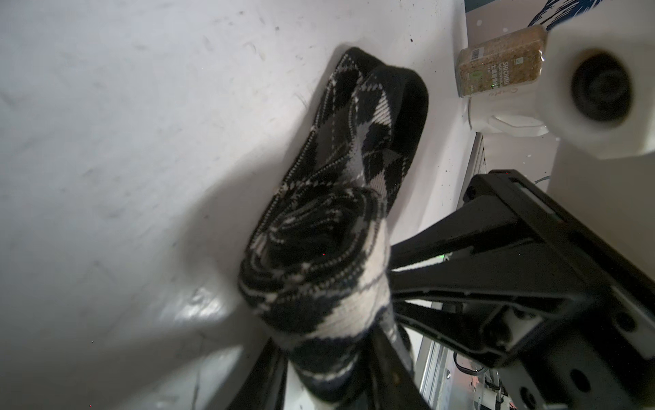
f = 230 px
I want to know how far the spot at pixel (510,103) is from the camera.
=> roughly 33.5 cm
The spot at pixel (191,360) is how far from the spot at pixel (291,182)?
=> roughly 6.4 cm
distance from camera to the spot at pixel (235,198)?
=> roughly 7.9 cm
If I'm looking through this camera, how far away is the spot at pixel (291,182)?
=> roughly 9.2 cm
In this picture, how far from the camera is the spot at pixel (191,360)?
=> roughly 7.2 cm
Between the spot at pixel (257,121) and the spot at pixel (195,273), how far is it?
=> roughly 5.1 cm
Does the spot at pixel (257,121) fall at a range of less than 19 cm from the camera? Reply YES or NO.
=> YES
